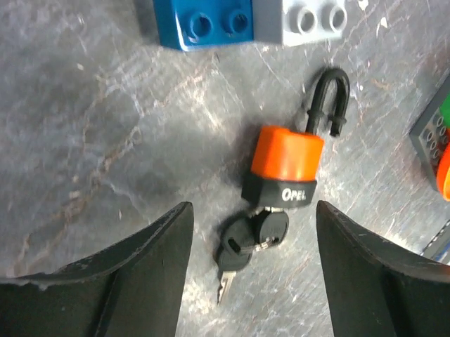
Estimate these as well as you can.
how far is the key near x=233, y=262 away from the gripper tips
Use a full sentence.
The key near x=233, y=262 is located 0.06 metres from the end effector's fingertips.
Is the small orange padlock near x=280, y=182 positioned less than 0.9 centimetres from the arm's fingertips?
no
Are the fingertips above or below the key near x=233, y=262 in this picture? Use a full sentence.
In the picture, the fingertips are above the key near x=233, y=262.
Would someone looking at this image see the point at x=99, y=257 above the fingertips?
No.
